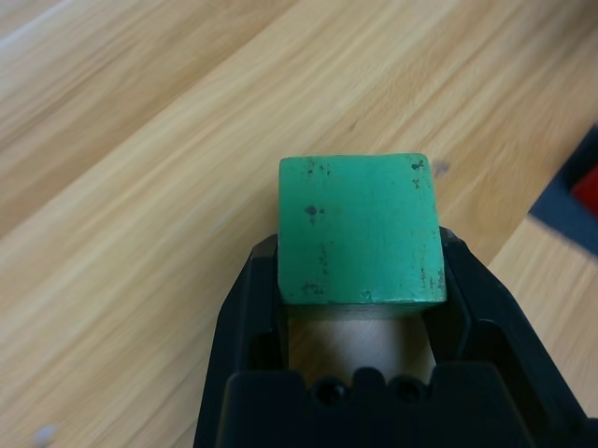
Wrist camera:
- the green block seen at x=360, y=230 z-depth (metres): 0.099
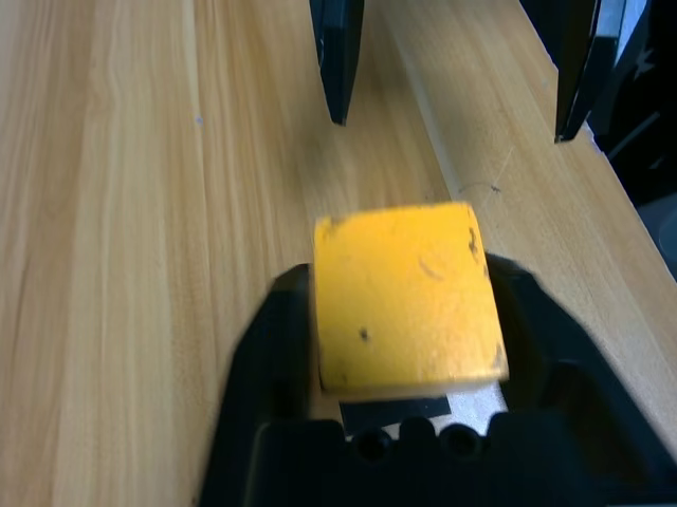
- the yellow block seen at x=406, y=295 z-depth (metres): 0.098
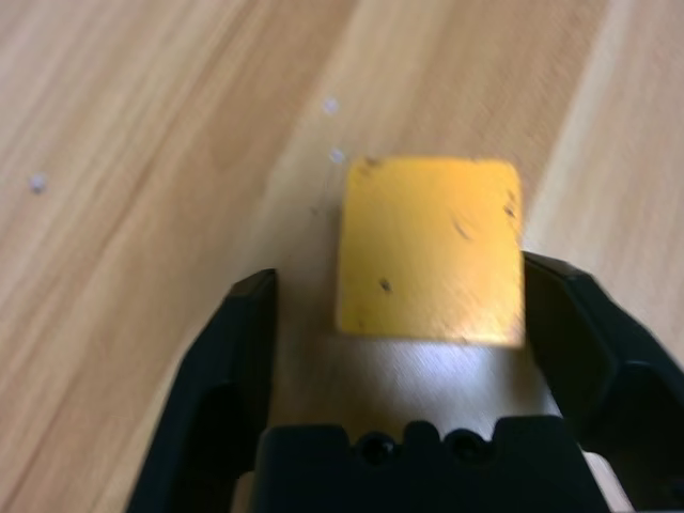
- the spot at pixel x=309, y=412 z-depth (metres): 0.135
